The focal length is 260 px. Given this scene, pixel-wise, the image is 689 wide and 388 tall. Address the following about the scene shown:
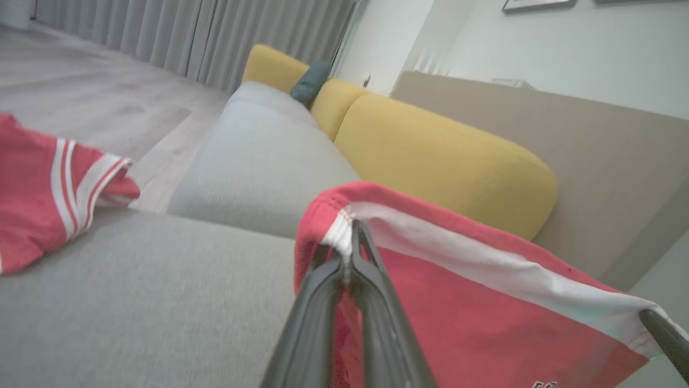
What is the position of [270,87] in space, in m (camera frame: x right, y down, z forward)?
(-0.688, -1.098, 2.432)

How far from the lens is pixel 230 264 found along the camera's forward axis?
0.308 m

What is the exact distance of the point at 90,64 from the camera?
6.403 feet

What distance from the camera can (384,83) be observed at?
1939mm

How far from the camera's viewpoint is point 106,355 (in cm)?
17.6

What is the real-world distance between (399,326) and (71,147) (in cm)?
35.4

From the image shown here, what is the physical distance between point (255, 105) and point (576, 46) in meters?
1.454

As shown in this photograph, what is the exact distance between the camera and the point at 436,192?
72.7 cm

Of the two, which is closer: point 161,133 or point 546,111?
point 546,111

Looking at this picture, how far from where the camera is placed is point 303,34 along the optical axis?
321.6cm

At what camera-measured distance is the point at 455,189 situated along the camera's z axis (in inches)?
26.55

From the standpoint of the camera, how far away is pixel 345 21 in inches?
128.86

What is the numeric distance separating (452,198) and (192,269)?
0.600 m

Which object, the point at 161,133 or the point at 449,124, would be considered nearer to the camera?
the point at 449,124

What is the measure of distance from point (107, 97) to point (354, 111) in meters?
1.509

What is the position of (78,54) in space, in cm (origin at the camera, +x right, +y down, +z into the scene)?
(-222.1, -126.3, 204.9)

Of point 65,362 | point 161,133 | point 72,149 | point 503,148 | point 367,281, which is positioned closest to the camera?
point 367,281

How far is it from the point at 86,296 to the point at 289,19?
3.724 meters

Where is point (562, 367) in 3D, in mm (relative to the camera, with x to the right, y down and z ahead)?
(159, 119, 184)

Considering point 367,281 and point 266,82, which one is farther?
point 266,82

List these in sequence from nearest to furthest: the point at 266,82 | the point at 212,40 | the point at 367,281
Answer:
the point at 367,281
the point at 266,82
the point at 212,40

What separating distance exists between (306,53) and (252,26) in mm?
681

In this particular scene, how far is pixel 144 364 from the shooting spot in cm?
18.2
